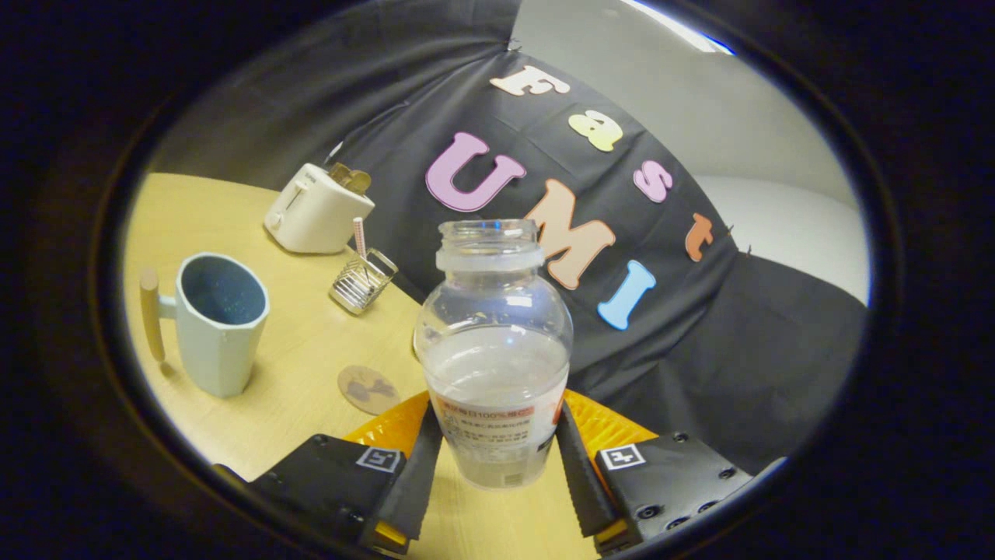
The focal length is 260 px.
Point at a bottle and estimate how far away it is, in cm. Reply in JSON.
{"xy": [492, 325], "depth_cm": 8.9}
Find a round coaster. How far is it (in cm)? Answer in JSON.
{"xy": [368, 390], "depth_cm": 23.9}
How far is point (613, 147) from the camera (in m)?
0.868
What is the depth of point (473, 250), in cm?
8.8
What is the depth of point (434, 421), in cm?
11.0
